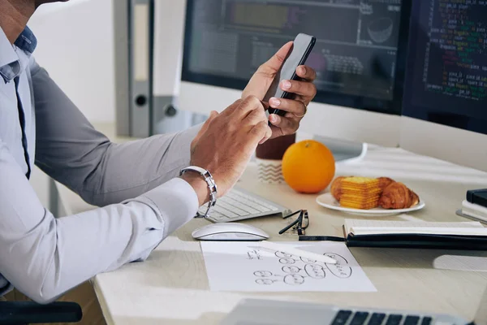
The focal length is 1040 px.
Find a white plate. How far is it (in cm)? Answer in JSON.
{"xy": [371, 212], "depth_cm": 160.6}
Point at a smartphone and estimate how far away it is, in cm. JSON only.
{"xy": [290, 68], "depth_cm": 161.7}
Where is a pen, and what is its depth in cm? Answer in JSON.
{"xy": [294, 252], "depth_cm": 142.7}
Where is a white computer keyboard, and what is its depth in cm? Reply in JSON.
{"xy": [242, 207], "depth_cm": 160.9}
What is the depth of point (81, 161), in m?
1.719
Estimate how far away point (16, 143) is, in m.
1.463
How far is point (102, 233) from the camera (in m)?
1.341
